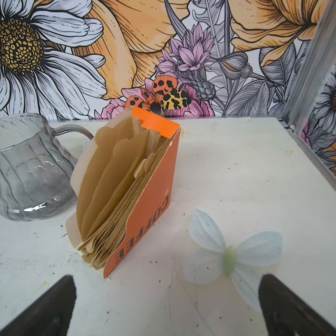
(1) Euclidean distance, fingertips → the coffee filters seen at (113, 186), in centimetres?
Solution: About 9.7 centimetres.
